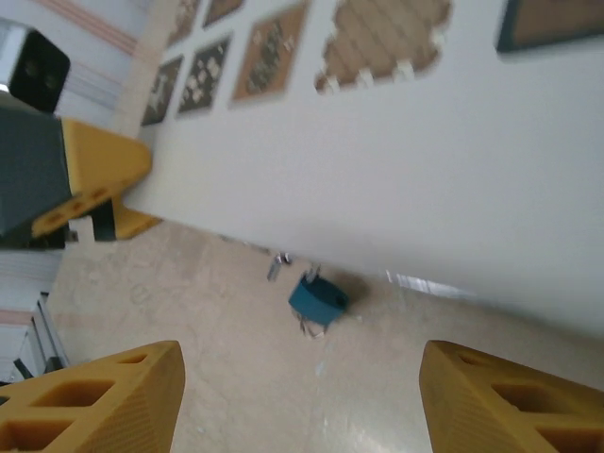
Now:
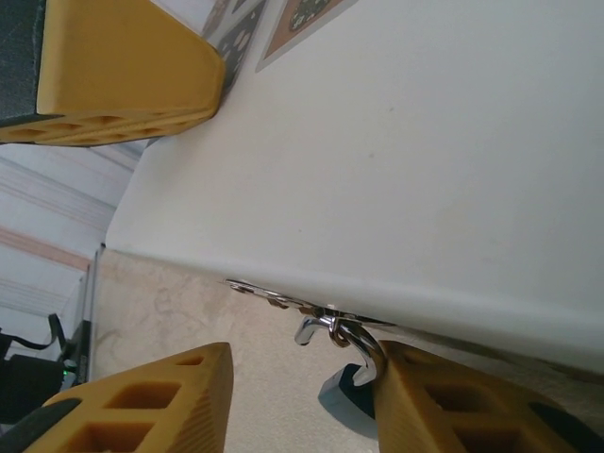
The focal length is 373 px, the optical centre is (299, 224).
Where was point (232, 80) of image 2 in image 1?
moved
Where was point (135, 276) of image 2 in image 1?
[99, 294]
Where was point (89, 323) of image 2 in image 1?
[56, 357]
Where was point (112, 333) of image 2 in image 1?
[92, 348]
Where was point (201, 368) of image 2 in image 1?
on the gripper
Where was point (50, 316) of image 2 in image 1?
[16, 361]
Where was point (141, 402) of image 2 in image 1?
on the gripper
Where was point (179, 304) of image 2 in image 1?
[157, 286]
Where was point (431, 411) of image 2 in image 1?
on the gripper
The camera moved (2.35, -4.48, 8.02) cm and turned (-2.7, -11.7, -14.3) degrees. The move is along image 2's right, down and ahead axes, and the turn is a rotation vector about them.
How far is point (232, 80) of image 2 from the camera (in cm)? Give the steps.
Same point in image 1: it moved, so can't triangulate
Estimated depth: about 10.6 cm
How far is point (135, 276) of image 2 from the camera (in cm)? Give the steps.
Same point in image 1: (99, 294)
Lens distortion: small
Without the rotation = (99, 294) rotated by (2.7, 11.7, 14.3) degrees = (181, 233)
Parallax in x = 181 - 135 = 46 px
Pixels from centre = 181 - 299 = -118 px
Depth = (focal length * move right - pixels from centre * move ahead) / parallax = (373 * 2.35 - (-118) * 8.02) / 46 = (876.55 - (-946.36)) / 46 = 1822.91 / 46 = 39.6 cm
